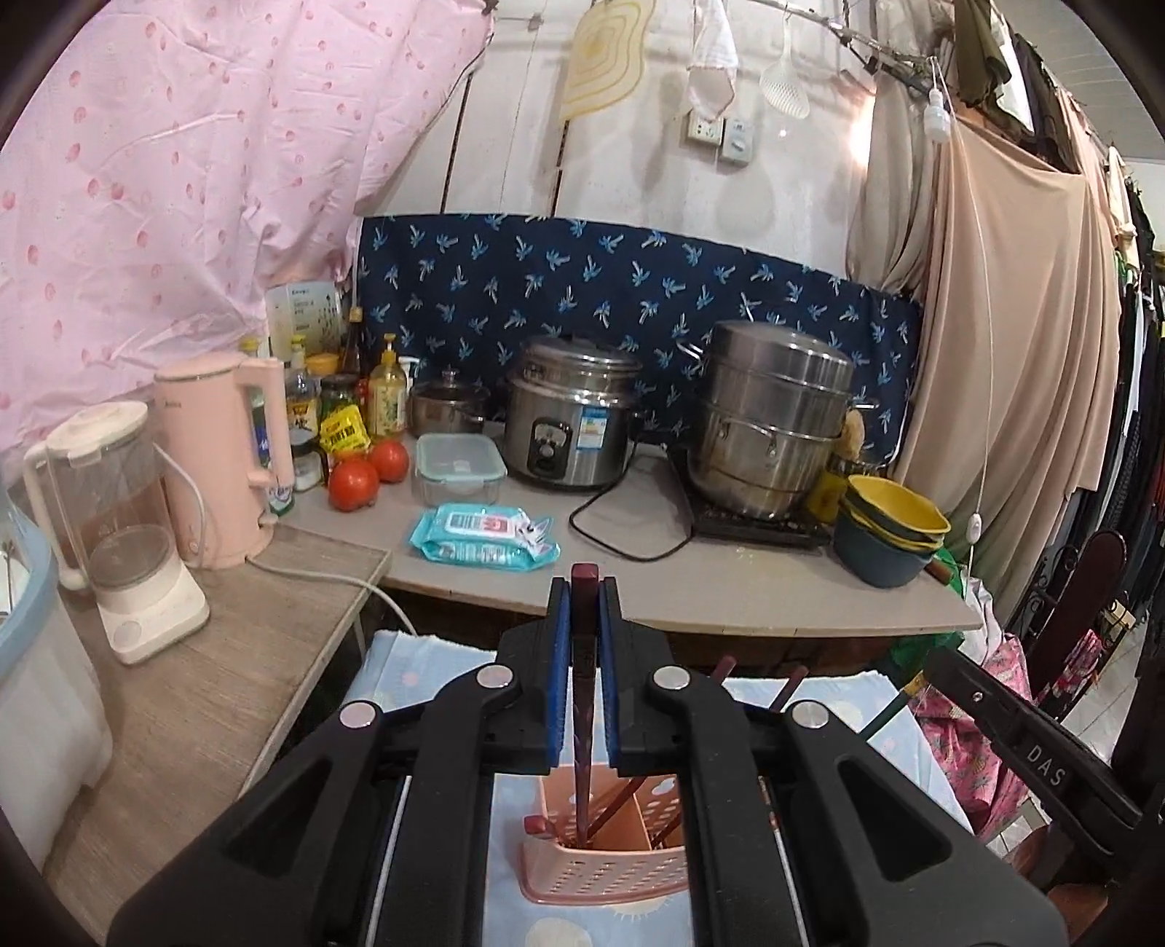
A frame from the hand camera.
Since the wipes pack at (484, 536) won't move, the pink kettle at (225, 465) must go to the right in the image to meet it.
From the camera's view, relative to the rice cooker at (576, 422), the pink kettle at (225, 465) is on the left.
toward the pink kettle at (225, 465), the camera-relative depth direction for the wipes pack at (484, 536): closer
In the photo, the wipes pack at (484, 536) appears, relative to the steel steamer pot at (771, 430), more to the left.
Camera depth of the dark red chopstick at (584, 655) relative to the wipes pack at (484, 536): closer.
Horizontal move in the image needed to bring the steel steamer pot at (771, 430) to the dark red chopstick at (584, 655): left.
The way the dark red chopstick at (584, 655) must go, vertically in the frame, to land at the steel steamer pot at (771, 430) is up.
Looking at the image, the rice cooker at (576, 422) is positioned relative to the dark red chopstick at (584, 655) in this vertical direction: up.
